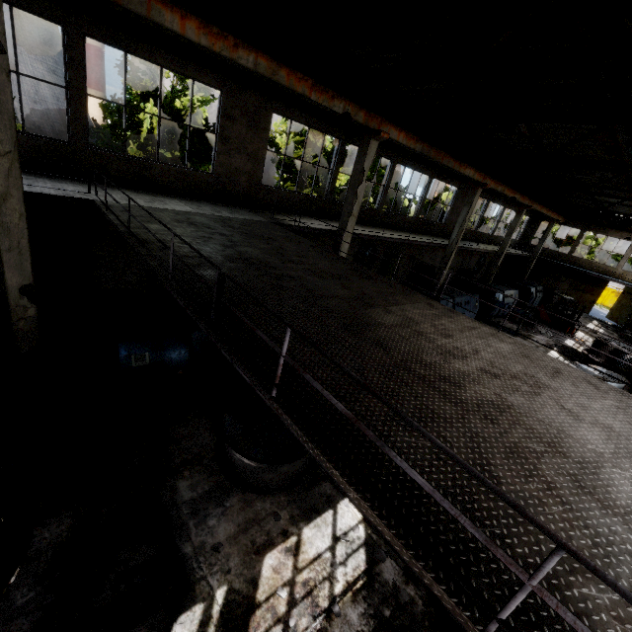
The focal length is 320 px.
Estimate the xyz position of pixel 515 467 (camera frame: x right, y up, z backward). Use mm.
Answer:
(1639, -1242, -2590)

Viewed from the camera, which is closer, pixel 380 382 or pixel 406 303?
pixel 380 382

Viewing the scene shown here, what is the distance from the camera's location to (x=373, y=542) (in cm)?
588

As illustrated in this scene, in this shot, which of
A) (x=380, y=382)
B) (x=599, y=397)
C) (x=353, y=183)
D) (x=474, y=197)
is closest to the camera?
(x=380, y=382)

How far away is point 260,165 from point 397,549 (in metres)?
13.0

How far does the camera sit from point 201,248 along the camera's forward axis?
19.8 feet

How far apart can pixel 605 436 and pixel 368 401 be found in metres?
2.70

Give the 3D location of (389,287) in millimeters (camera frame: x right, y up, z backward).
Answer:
(1578, 604, -6777)

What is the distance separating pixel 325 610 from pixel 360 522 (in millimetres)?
1633

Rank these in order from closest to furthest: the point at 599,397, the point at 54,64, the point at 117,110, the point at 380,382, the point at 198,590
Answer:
the point at 380,382, the point at 599,397, the point at 198,590, the point at 117,110, the point at 54,64

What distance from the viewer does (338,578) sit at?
521 centimetres

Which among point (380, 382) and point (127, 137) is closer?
point (380, 382)

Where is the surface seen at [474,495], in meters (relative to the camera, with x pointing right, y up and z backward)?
(1.11, -1.26, -2.22)

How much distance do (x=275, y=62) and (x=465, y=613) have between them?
10575 mm

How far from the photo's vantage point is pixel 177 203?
9.61m

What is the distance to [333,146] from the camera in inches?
965

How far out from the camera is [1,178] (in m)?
6.03

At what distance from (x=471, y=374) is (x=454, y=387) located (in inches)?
21.9

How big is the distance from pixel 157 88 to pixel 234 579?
19933 millimetres

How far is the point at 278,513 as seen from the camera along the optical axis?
5.91 metres

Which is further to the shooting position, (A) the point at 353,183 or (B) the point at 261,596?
(A) the point at 353,183

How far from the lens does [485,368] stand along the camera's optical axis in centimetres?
420

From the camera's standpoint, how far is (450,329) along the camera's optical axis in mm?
5305
